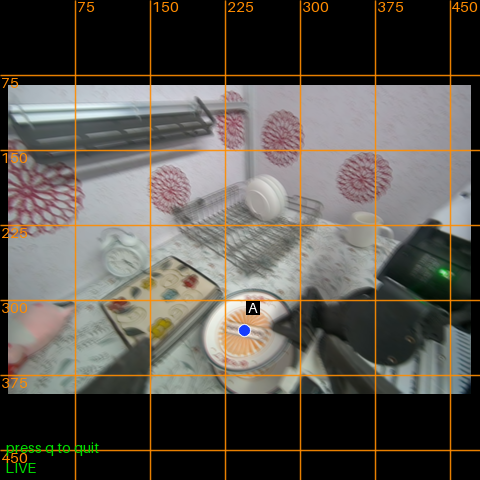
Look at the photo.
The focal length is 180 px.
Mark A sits 36.7 centimeters from the camera.
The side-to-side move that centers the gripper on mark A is 1.0 centimeters to the right.
